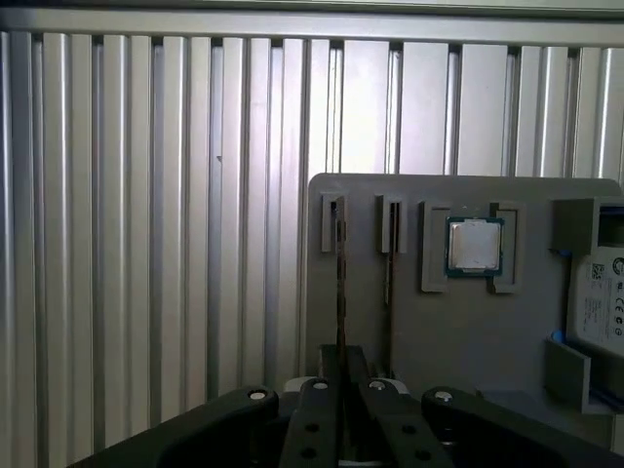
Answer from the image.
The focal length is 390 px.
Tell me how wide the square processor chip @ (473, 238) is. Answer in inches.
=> About 1.4in
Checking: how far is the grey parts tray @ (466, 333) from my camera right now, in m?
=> About 0.255m
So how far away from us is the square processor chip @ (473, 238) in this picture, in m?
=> About 0.239m
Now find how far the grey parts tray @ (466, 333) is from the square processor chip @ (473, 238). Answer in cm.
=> About 6.5cm
